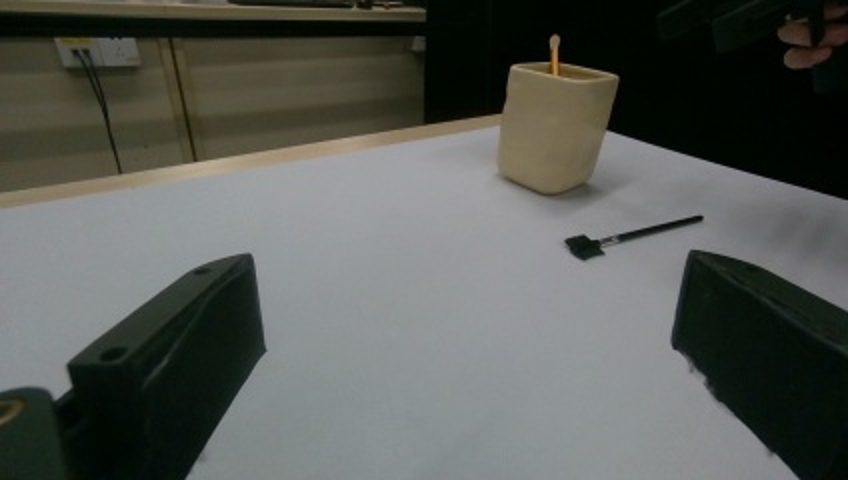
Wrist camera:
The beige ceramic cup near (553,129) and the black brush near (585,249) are 12.0 cm apart.
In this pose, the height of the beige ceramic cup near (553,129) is 11.0 cm.
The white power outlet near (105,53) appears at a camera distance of 115.2 cm.
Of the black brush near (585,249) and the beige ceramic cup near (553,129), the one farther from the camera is the beige ceramic cup.
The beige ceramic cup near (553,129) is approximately 9.5 cm in width.
